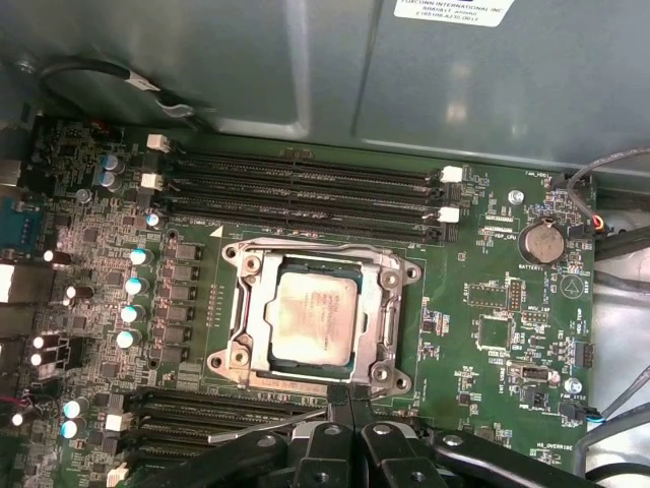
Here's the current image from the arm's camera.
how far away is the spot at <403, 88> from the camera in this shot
roughly 6.1 in
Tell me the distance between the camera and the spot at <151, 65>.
roughly 6.4 in
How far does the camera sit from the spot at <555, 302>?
roughly 8.2 in
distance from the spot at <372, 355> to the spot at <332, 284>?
roughly 1.6 in
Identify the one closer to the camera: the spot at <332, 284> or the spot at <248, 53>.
the spot at <248, 53>
